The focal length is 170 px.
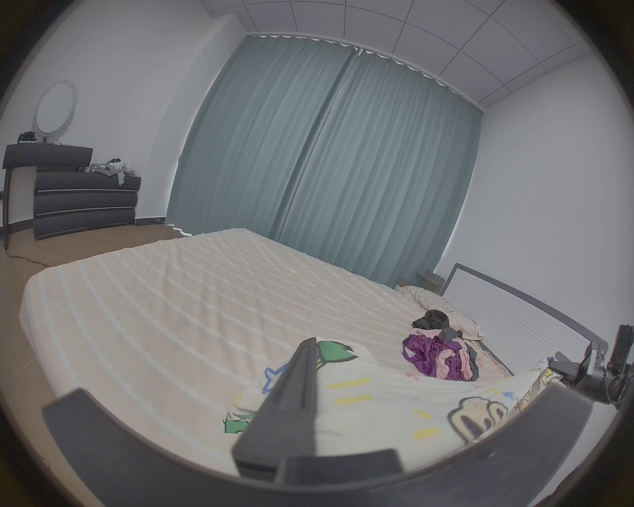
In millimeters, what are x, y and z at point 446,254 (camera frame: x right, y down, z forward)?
(1411, 19, 1578)

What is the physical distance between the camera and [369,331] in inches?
24.90

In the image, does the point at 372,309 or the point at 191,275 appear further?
the point at 372,309

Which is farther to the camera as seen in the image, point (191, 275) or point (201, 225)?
point (201, 225)

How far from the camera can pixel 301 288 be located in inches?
30.83

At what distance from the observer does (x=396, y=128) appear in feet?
4.593

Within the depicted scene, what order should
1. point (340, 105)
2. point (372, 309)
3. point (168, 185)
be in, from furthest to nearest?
point (168, 185) > point (340, 105) > point (372, 309)

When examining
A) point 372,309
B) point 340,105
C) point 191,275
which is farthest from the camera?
point 340,105

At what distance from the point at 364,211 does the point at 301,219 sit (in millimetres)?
610

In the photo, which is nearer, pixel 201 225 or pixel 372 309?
pixel 372 309

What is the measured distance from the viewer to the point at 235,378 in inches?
10.57

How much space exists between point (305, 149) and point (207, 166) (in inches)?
43.74

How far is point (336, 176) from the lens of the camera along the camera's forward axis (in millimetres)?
1542

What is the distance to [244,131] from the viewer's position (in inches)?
58.59

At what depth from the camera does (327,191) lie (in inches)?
62.01

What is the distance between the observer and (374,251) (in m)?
1.651

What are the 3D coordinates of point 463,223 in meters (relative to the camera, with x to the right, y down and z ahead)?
(1.550, -0.315, 1.438)

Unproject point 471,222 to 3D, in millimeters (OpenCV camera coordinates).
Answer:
(1547, -310, 1332)

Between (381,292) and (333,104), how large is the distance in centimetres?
182.3

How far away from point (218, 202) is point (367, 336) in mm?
1853

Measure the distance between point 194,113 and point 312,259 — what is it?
2.247m

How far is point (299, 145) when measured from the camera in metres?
1.496

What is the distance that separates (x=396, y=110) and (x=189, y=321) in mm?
2259
